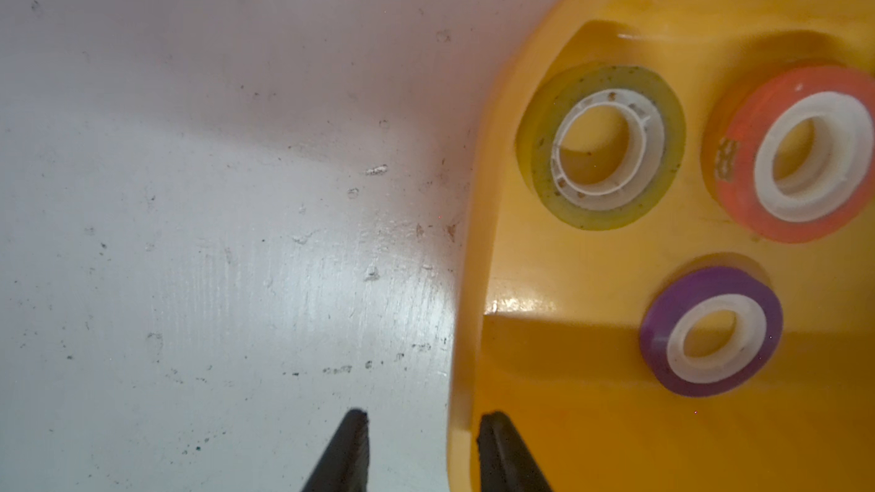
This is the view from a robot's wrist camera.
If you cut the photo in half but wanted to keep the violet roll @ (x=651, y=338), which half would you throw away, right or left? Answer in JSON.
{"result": "left"}

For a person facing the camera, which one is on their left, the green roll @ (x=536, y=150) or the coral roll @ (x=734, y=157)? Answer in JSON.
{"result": "the coral roll"}

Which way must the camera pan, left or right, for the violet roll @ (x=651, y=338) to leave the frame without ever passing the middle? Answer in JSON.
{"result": "left"}

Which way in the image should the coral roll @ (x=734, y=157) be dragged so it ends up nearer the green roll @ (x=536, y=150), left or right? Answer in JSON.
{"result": "left"}

